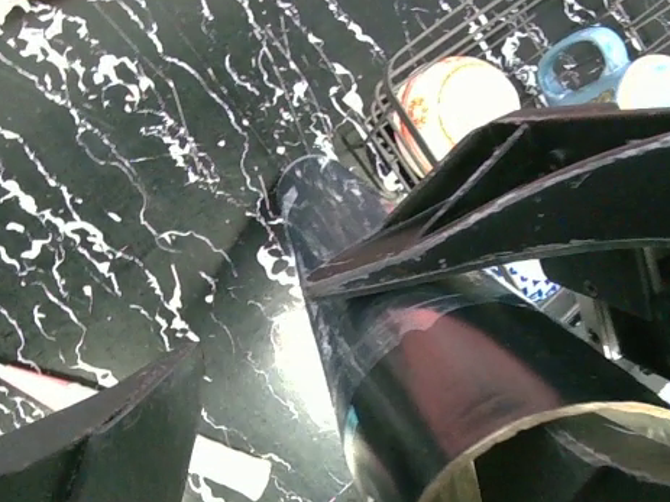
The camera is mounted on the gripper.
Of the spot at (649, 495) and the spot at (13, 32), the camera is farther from the spot at (13, 32).
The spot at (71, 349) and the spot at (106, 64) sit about 22.0 cm from each other.
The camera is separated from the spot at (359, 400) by 11.7 cm.
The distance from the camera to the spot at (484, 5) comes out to 54.6 cm.
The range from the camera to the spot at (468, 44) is 53.7 cm.
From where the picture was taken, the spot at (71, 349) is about 41.6 cm away.
